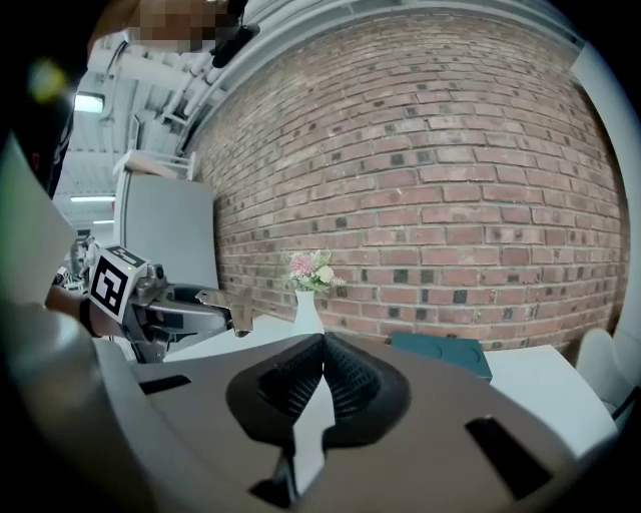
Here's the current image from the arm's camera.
Query: How far away does the point at column 286, row 309 sit from the point where this was shot (centimetres)?
Result: 68.7 centimetres
Query: does the camera sit more than 21 centimetres from the point at column 391, row 275
Return a boolean.
Result: True
Query: Could you estimate how far the point at column 319, row 340 is from the camera (centimetres)?
Result: 9.9 centimetres
Query: In this picture, how far from the camera is the point at column 315, row 205 (centimetres)?
Result: 55.4 centimetres
Query: Camera distance of the point at column 227, row 231 (centimetres)?
Result: 88.6 centimetres
Query: Give me the range from the camera to the point at column 384, row 155. (in centimetres)
Result: 41.7 centimetres
Query: Looking at this photo, what's the depth of the point at column 379, row 146 (centimetres)?
Result: 42.0 centimetres
Query: How far are the point at column 319, row 340 and the point at column 384, row 155 from each other (centimetres)?
Result: 54.6 centimetres
